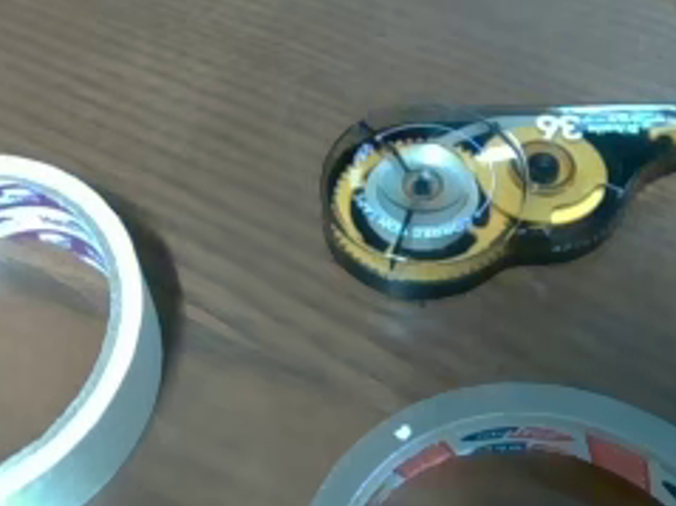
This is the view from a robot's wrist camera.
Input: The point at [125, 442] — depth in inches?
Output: 7.6 in
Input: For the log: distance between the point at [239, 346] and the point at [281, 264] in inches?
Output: 1.0 in
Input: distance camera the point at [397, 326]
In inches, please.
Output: 8.4 in
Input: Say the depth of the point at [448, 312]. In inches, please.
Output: 8.4 in
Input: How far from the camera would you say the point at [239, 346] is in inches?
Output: 8.3 in
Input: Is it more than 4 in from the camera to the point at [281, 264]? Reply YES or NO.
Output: YES
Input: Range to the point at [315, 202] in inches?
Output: 9.2 in
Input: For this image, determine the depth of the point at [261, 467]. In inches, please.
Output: 7.6 in
